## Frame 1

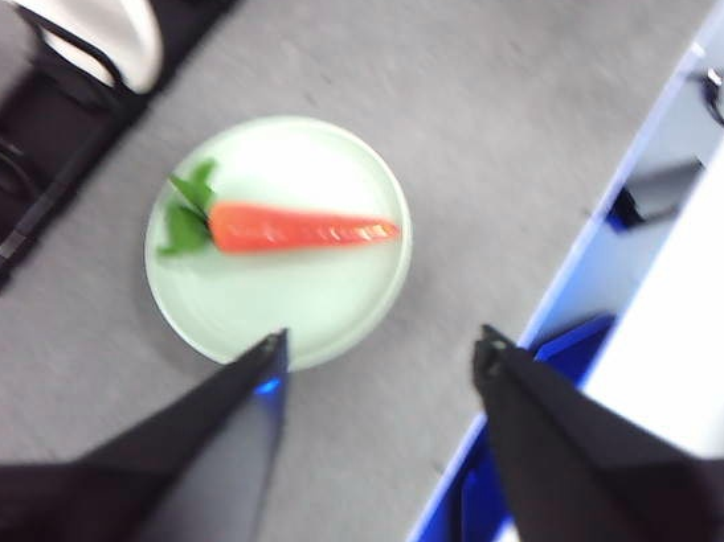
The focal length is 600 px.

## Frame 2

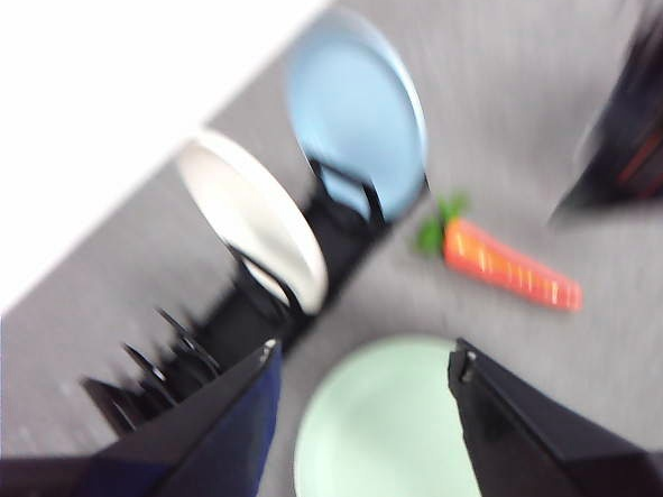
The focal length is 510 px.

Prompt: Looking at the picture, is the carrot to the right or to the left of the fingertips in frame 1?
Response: left

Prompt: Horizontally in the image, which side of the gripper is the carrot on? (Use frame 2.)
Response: right

